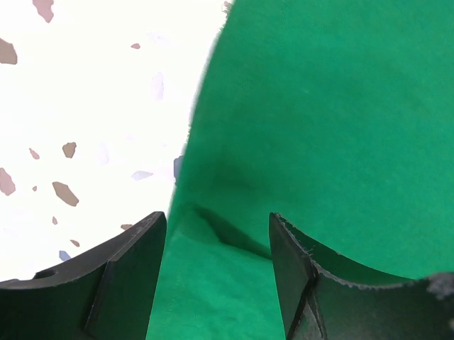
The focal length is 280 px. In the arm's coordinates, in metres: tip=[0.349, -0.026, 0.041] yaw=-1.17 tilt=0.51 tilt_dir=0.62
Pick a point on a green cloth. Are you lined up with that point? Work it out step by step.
Green cloth: pixel (323, 122)
Where the gripper would land: (223, 194)
Gap right in the picture ≈ 0.056 m
Gap up in the picture ≈ 0.048 m
Picture right, in the arm's axes = (cos(yaw), sin(yaw)) = (cos(-1.17), sin(-1.17)) = (0.390, -0.921)
Picture up, in the arm's axes = (-sin(yaw), cos(yaw)) = (0.921, 0.390)
Move = gap right × picture right + gap up × picture up = 0.056 × (0.390, -0.921) + 0.048 × (0.921, 0.390) = (0.066, -0.033) m
New position = tip + move = (0.349, -0.026) + (0.066, -0.033) = (0.415, -0.059) m
Distance to move = √(0.066² + (-0.033)²) = 0.074 m
Lined up (within 0.02 m)? 0.074 ≥ 0.02, so no
